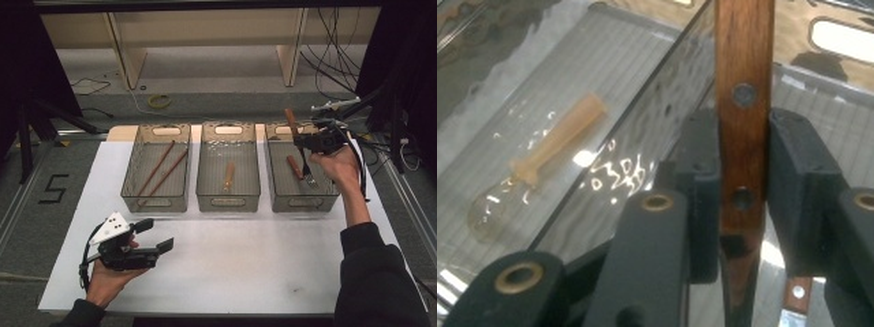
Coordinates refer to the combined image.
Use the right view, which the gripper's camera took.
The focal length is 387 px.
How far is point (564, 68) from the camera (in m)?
0.34
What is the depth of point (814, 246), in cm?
7.6
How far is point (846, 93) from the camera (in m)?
0.29
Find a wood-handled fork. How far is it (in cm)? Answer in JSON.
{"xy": [745, 7], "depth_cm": 8.3}
